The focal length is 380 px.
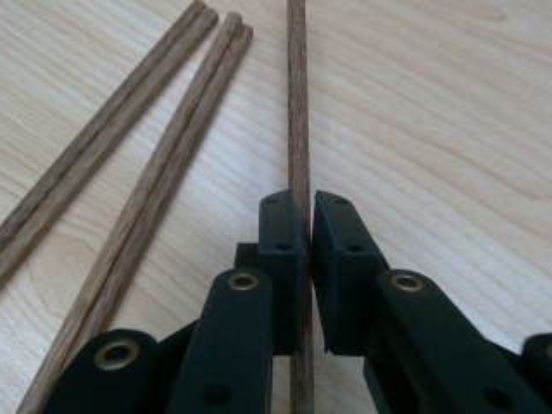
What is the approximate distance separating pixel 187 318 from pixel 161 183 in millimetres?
49

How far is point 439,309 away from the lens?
6.4 cm

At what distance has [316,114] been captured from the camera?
158 millimetres

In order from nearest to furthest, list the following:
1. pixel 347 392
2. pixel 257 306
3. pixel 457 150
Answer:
pixel 257 306 < pixel 347 392 < pixel 457 150

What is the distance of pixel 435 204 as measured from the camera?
0.146m

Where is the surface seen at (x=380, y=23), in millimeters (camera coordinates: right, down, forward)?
(51, -91, 186)

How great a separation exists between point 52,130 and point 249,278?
115mm

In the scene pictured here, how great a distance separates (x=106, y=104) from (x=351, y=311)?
4.96 inches

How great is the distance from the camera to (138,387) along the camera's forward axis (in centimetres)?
5.1

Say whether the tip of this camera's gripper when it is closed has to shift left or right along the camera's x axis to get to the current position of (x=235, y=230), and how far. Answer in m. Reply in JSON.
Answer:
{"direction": "left", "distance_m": 0.020}

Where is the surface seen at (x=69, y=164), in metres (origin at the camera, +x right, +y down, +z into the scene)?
(-0.076, -0.016, 0.135)

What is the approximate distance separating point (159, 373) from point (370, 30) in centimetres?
17.9

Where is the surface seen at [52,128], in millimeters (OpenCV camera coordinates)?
(-87, -31, 143)

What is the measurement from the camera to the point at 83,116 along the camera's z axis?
14.6 centimetres

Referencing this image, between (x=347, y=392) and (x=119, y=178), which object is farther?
(x=119, y=178)

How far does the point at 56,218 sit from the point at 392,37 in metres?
0.168

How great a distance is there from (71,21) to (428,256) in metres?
0.182

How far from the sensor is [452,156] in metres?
0.157

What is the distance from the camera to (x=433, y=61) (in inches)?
7.03

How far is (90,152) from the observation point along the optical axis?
0.455 ft

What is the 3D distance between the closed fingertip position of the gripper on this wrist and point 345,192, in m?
0.040

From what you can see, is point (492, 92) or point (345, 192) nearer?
point (345, 192)

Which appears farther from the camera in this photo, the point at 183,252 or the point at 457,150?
the point at 457,150

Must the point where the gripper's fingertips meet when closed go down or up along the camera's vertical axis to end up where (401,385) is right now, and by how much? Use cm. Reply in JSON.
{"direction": "down", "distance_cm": 2.5}

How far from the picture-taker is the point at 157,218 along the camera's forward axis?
0.131m

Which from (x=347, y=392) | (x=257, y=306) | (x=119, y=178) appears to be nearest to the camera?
(x=257, y=306)

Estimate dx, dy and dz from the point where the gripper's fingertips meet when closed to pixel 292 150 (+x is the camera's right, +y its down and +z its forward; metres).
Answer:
(0.000, -0.026, 0.019)
